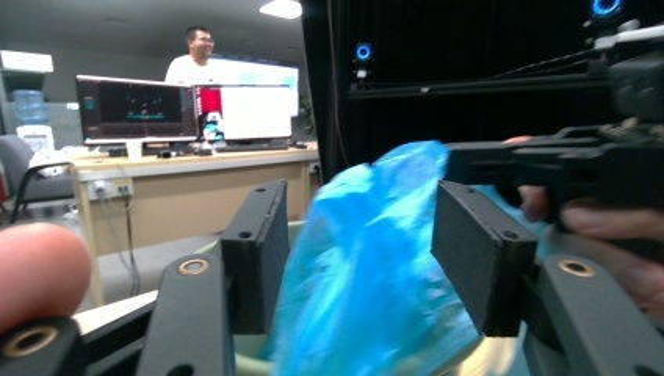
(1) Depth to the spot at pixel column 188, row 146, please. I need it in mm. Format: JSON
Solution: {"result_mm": 2067}
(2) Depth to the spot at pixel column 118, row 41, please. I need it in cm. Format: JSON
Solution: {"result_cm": 560.0}
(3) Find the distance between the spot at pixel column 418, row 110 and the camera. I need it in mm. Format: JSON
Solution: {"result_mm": 1482}
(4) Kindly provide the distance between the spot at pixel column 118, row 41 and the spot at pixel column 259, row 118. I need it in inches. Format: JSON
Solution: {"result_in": 192.4}
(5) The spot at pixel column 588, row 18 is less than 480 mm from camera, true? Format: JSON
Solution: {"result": false}
